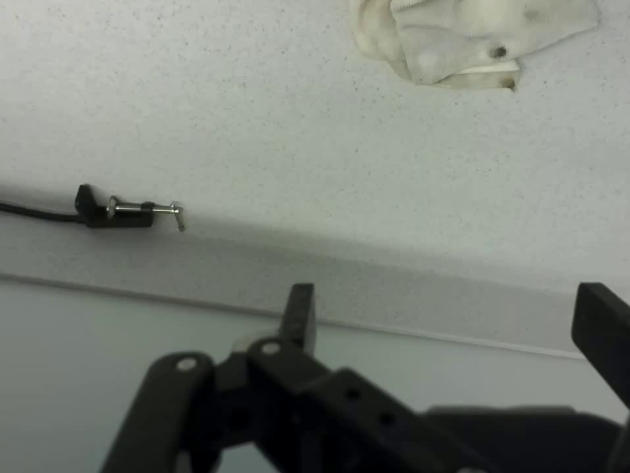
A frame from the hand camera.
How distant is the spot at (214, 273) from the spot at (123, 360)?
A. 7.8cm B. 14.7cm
B. 14.7cm
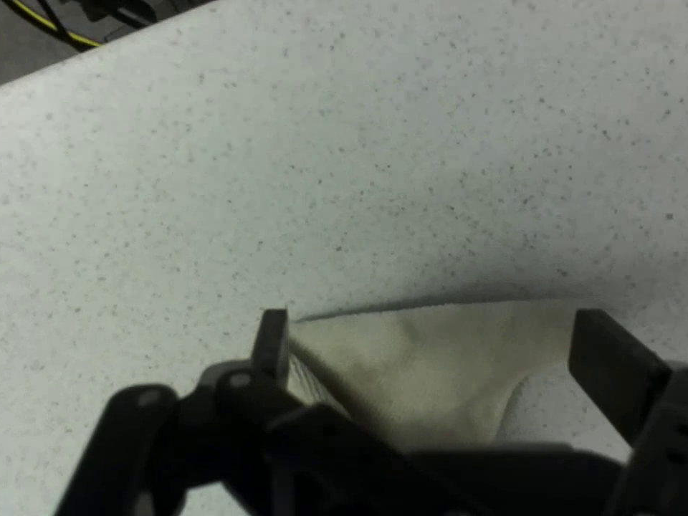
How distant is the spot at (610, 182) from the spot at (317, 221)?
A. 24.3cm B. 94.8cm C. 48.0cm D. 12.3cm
D. 12.3cm
